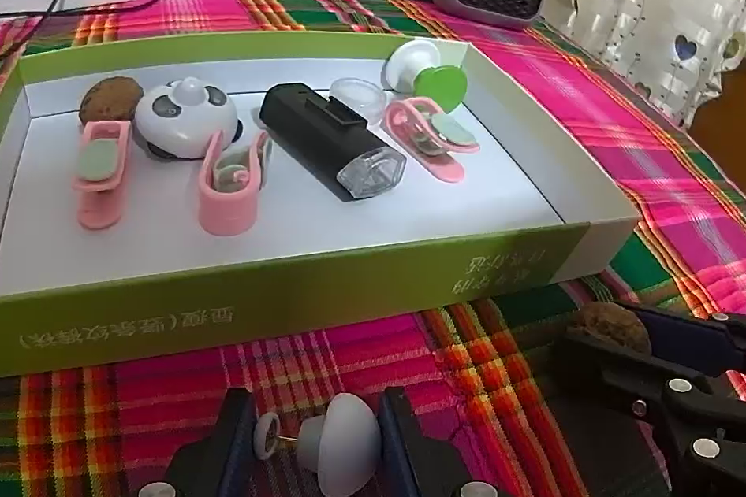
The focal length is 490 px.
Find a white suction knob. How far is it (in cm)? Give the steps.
Location: (339, 444)
Endpoints: (312, 471), (376, 420)
Span in the image = √((376 - 312)² + (471 - 420)²) = 82 px
Real span ≈ 1.9 cm
Distance = focal length × real span / span in the image = 490 × 1.9 / 82 = 11.4 cm
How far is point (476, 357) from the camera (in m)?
0.150
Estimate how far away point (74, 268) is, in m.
0.150
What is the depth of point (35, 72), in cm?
18.2
